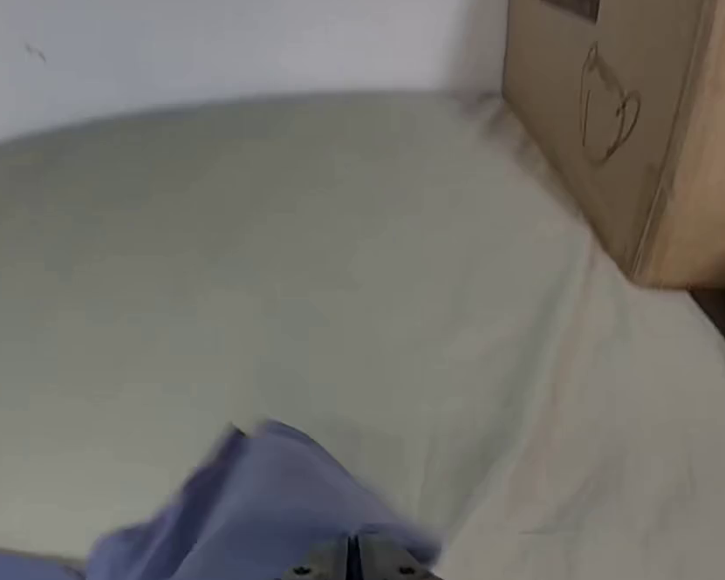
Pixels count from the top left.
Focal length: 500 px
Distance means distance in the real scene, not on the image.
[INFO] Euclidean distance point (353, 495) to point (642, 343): 0.25 m
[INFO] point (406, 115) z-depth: 0.74 m
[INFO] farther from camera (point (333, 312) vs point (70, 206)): Point (70, 206)
